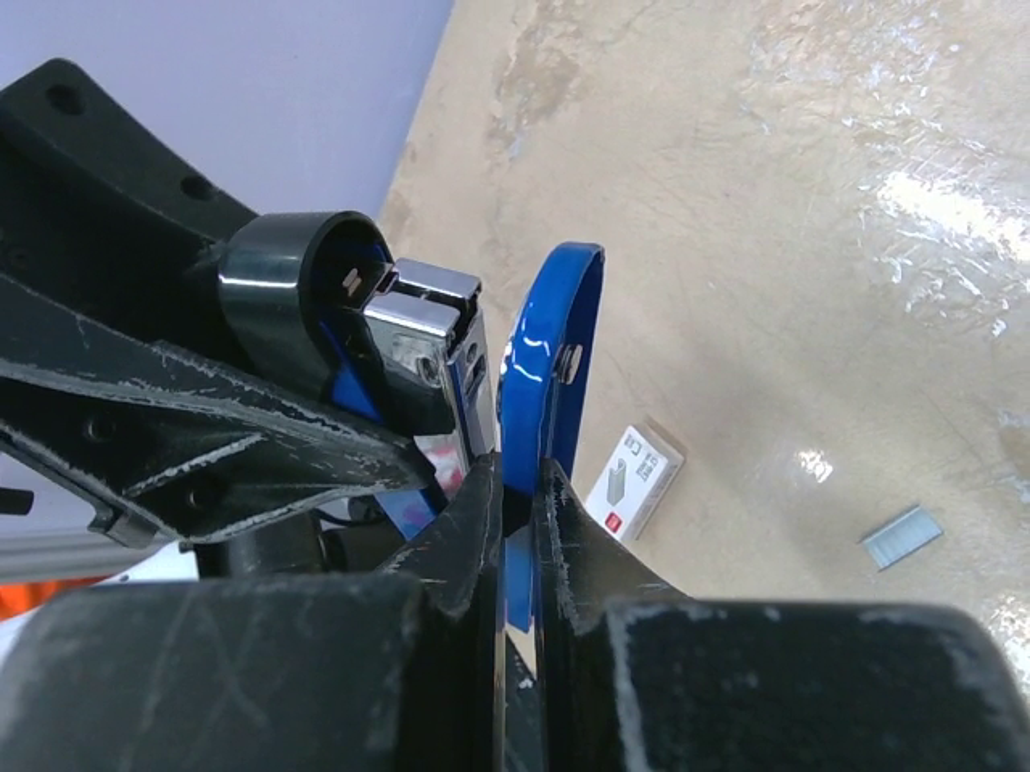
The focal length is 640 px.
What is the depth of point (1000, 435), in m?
0.215
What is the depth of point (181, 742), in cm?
2.9
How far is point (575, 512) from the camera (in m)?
0.106
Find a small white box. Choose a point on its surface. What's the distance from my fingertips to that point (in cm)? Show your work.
Where the fingertips would meet: at (521, 472), depth ≈ 14.9 cm
Small white box: at (641, 467), depth ≈ 31.1 cm
Ahead = object depth - fingertip depth = 31.1 - 14.9 = 16.2 cm
Right of the fingertips ≈ 5.7 cm
Down from the fingertips ≈ 1.7 cm
Straight-line distance = √(ahead² + right² + down²) = √(16.2² + 5.7² + 1.7²) = 17.3 cm
